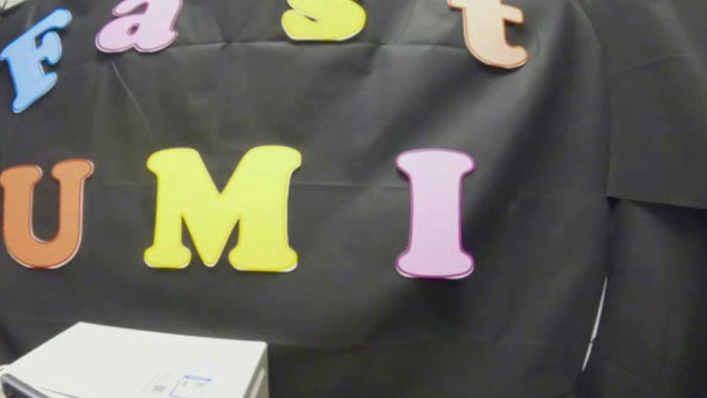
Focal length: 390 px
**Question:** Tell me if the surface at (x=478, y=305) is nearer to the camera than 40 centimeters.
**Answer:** no

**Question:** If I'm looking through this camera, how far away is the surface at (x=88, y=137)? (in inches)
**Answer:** Around 30.4 inches.

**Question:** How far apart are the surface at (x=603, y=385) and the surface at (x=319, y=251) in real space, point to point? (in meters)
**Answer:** I get 0.811 meters.

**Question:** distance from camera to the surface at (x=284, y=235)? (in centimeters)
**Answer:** Estimated at 81.1 centimeters.

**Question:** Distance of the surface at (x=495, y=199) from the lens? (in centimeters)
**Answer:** Roughly 81.8 centimeters from the viewpoint.

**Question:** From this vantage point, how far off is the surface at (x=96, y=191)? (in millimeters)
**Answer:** Somewhere near 770 millimeters.

